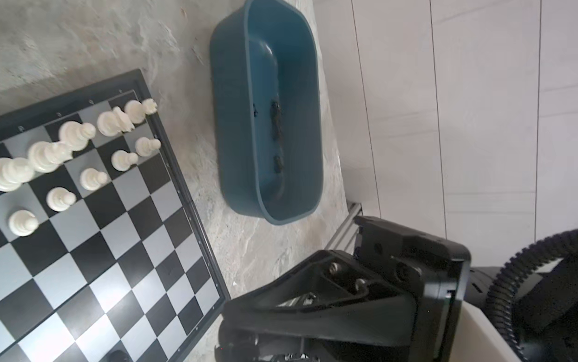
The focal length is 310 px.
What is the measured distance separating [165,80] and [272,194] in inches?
8.60

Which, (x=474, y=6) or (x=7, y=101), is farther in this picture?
(x=474, y=6)

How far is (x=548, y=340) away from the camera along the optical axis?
18.0 cm

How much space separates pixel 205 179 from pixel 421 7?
500 millimetres

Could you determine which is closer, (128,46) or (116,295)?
(116,295)

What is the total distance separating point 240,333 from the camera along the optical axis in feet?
0.447

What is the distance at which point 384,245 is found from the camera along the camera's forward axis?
17.4 centimetres

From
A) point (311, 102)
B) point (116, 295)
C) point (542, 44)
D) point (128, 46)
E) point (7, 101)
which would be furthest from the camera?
point (542, 44)

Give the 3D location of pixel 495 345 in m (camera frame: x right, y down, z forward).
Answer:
(0.077, 0.060, 0.135)

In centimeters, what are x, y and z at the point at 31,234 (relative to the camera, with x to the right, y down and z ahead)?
(-17.4, 3.4, 18.0)

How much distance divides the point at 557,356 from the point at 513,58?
0.544 m

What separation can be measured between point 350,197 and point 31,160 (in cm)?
70.6

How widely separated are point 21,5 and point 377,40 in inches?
23.56

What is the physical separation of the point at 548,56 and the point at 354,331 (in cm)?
61.4

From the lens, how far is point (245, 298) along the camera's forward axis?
149 mm

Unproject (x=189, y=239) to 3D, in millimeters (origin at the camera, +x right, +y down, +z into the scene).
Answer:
(-103, 56, 303)

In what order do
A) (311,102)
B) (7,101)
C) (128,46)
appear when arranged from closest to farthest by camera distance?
(7,101), (128,46), (311,102)

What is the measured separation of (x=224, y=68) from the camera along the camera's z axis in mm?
349

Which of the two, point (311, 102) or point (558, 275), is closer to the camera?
point (558, 275)

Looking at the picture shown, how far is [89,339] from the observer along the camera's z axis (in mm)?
209

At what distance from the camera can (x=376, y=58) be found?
67.7 cm

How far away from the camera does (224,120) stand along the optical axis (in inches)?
14.08

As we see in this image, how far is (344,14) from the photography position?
2.197ft
